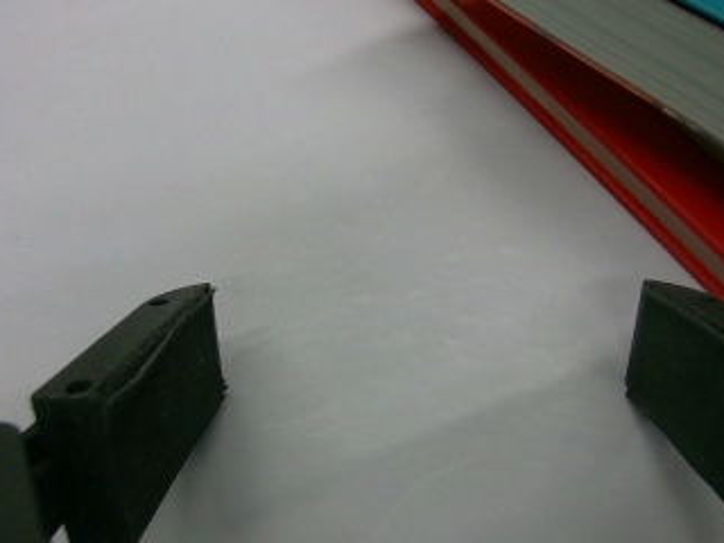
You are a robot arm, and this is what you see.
Where along the depth axis is pixel (x=492, y=41), counting from the camera?
Answer:
13.5cm.
The red book at (x=697, y=213) — depth?
Answer:
10.2cm.
please estimate depth for pixel (x=564, y=236)
Answer:
11.6cm.
which is deeper pixel (x=421, y=154) or pixel (x=347, y=39)
Answer:
Pixel (x=347, y=39).
Of the two, pixel (x=397, y=453) and pixel (x=82, y=218), which is closest to the camera?
Answer:
Pixel (x=397, y=453).
